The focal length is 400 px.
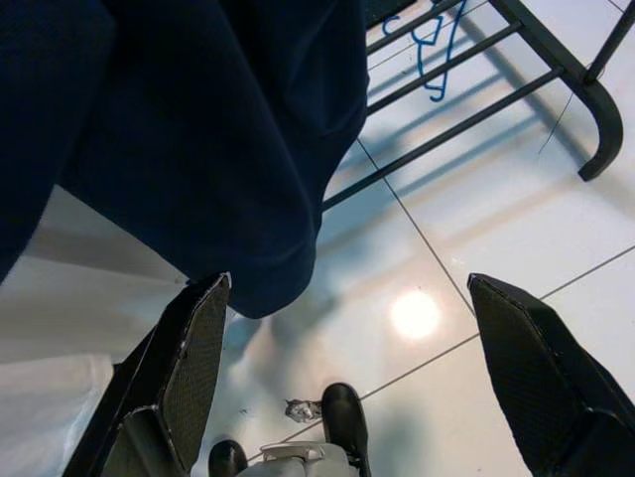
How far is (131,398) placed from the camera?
6.9 cm

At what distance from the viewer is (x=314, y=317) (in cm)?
69.4

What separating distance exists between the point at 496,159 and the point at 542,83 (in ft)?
0.480

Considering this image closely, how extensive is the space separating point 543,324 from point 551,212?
0.687 metres

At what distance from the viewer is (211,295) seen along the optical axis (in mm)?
97

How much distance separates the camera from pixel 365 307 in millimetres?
682

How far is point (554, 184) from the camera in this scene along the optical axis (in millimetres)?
685

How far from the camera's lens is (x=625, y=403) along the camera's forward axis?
0.227 feet

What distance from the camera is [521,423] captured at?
0.086 meters

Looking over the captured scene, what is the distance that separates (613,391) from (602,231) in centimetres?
71.3

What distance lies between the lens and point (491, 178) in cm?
70.8

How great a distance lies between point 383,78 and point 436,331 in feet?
1.667

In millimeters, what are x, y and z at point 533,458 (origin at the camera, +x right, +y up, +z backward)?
(45, -47, -81)

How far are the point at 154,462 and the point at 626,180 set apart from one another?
819mm

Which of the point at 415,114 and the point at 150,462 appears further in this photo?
the point at 415,114

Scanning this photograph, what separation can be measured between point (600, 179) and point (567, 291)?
20.6 centimetres

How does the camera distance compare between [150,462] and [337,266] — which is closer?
[150,462]

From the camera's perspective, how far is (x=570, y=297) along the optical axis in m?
0.627

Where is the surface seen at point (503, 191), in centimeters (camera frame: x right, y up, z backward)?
(33.0, 6.7, -69.7)

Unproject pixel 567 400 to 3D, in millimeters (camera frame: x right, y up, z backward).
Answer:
(46, -31, -72)
